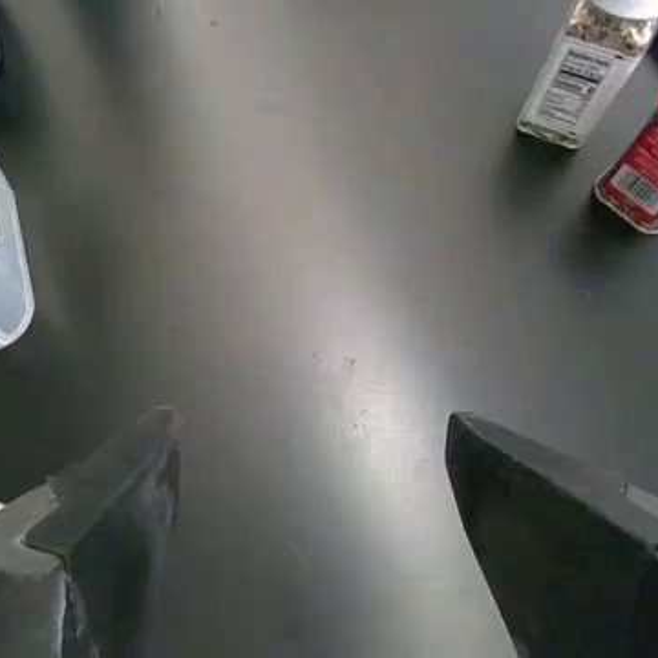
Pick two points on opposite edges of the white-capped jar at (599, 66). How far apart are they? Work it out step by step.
True span ≈ 4.3 cm
Endpoints: (557, 39), (623, 81)
Apparent span = √((623 − 557)² + (81 − 39)²) = 78 px
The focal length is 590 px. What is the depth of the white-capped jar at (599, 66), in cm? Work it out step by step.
Depth = focal length × true span / apparent span = 590 × 4.3 / 78 = 32.5 cm
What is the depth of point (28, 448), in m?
0.328
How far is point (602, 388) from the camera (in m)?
0.317
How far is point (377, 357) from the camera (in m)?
0.332
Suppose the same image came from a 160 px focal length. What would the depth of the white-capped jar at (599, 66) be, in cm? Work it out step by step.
Depth = focal length × true span / apparent span = 160 × 4.3 / 78 = 8.8 cm
